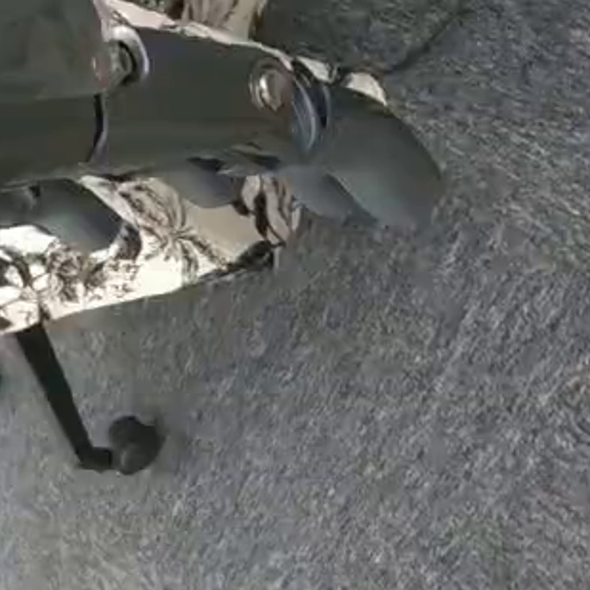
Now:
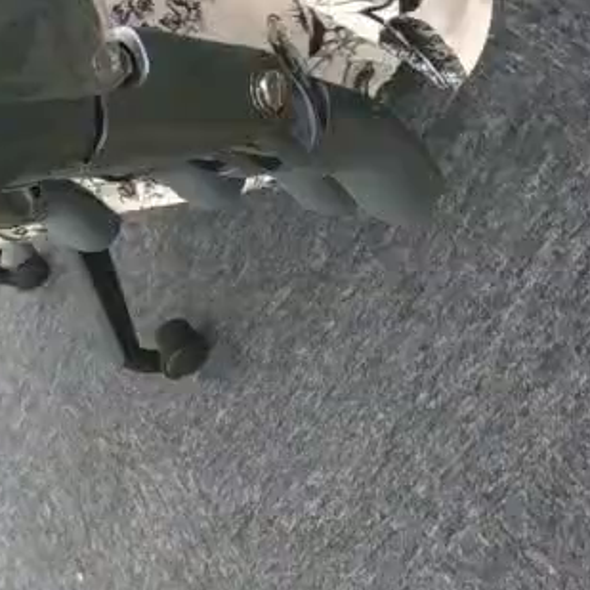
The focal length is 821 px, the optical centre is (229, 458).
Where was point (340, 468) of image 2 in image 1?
[299, 547]
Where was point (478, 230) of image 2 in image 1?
[403, 307]
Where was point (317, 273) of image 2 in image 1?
[258, 361]
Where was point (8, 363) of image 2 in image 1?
out of view
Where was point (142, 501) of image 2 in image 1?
out of view
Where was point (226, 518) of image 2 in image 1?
out of view
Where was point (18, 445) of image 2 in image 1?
out of view
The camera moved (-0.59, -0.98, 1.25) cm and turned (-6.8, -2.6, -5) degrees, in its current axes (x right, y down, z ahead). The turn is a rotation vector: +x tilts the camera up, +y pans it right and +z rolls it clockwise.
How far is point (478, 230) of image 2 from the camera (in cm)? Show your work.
In image 1: (403, 307)
Lens distortion: small
With the camera's turn undone = (403, 307) rotated by (6.8, 2.6, 5) degrees = (465, 220)
Parallax in x = 465 - 478 = -13 px
Pixels from centre = 465 - 229 = 236 px
Depth = (focal length * move right - pixels from centre * move ahead) / parallax = (821 * (-0.59) - 236 * 1.25) / (-13) = (-484.39 - 295) / (-13) = -779.39 / (-13) = 60.0 cm
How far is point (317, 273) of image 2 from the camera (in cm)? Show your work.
In image 1: (258, 361)
Lens distortion: small
With the camera's turn undone = (258, 361) rotated by (6.8, 2.6, 5) degrees = (309, 265)
Parallax in x = 309 - 317 = -8 px, too small to triangulate
Estimated depth ~ 71.4 cm
